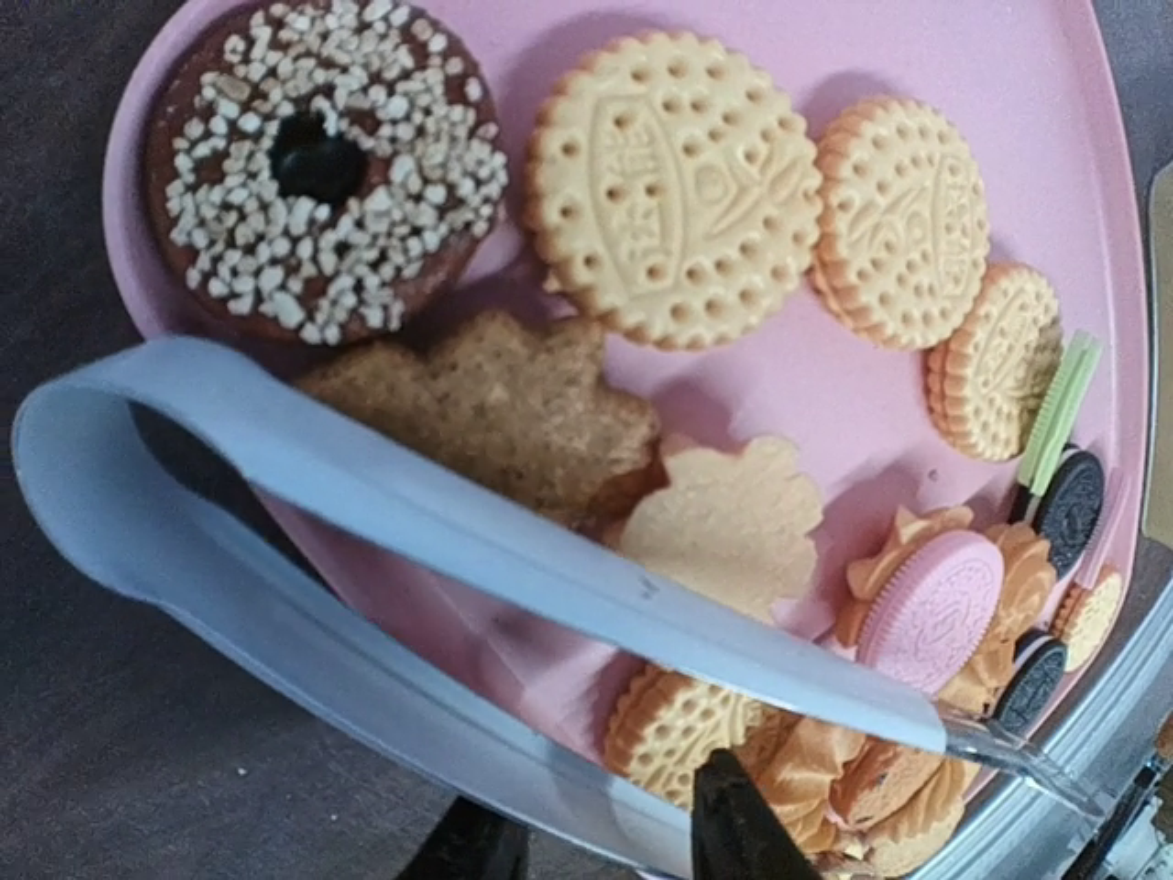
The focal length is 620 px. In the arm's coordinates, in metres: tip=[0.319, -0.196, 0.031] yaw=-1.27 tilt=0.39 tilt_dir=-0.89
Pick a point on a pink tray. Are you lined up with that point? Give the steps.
Pink tray: at (1016, 72)
Going straight down, the gripper lands at: (569, 708)
Offset right in the picture ≈ 0.115 m
Offset up in the picture ≈ 0.139 m
Picture right, in the arm's axes = (cos(yaw), sin(yaw)) = (cos(-1.27), sin(-1.27)) = (0.296, -0.955)
Picture up, in the arm's axes = (-sin(yaw), cos(yaw)) = (0.955, 0.296)
Move = offset right × picture right + offset up × picture up = 0.115 × (0.296, -0.955) + 0.139 × (0.955, 0.296) = (0.167, -0.069) m
Target = tip + move = (0.319, -0.196) + (0.167, -0.069) = (0.486, -0.265) m
Distance to move = √(0.167² + (-0.069)²) = 0.181 m
Lined up (within 0.02 m)? 0.181 ≥ 0.02, so no
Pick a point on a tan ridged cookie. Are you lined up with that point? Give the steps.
Tan ridged cookie: at (673, 202)
Going straight down, the gripper lands at: (569, 708)
Offset right in the picture ≈ 0.012 m
Offset up in the picture ≈ 0.088 m
Picture right, in the arm's axes = (cos(yaw), sin(yaw)) = (cos(-1.27), sin(-1.27)) = (0.296, -0.955)
Picture up, in the arm's axes = (-sin(yaw), cos(yaw)) = (0.955, 0.296)
Move = offset right × picture right + offset up × picture up = 0.012 × (0.296, -0.955) + 0.088 × (0.955, 0.296) = (0.088, 0.015) m
Target = tip + move = (0.319, -0.196) + (0.088, 0.015) = (0.407, -0.181) m
Distance to move = √(0.088² + 0.015²) = 0.089 m
Lined up (within 0.02 m)? 0.089 ≥ 0.02, so no
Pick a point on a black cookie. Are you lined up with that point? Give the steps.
Black cookie: at (1040, 655)
Going straight down, the gripper lands at: (569, 708)
Offset right in the picture ≈ 0.173 m
Offset up in the picture ≈ -0.040 m (as if seen from straight overhead; perspective puts the point's pixel above the landing spot)
Picture right, in the arm's axes = (cos(yaw), sin(yaw)) = (cos(-1.27), sin(-1.27)) = (0.296, -0.955)
Picture up, in the arm's axes = (-sin(yaw), cos(yaw)) = (0.955, 0.296)
Move = offset right × picture right + offset up × picture up = 0.173 × (0.296, -0.955) + (-0.040) × (0.955, 0.296) = (0.013, -0.177) m
Target = tip + move = (0.319, -0.196) + (0.013, -0.177) = (0.332, -0.373) m
Distance to move = √(0.013² + (-0.177)²) = 0.177 m
Lined up (within 0.02 m)? 0.177 ≥ 0.02, so no
